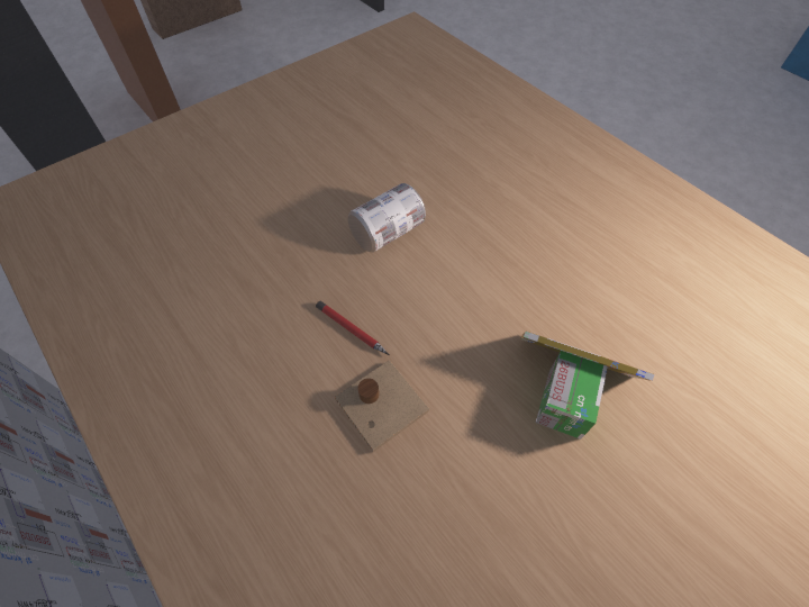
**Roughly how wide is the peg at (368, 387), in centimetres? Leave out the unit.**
2.7

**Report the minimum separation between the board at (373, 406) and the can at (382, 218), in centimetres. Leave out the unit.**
18.8

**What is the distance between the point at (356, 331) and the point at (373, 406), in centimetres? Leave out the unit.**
11.8

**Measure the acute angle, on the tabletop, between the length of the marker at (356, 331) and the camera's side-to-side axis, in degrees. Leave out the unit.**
38

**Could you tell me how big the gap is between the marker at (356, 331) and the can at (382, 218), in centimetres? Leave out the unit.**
11.5

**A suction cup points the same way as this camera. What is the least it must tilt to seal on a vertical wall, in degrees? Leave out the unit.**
57

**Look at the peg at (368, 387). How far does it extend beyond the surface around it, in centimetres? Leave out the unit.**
2.2

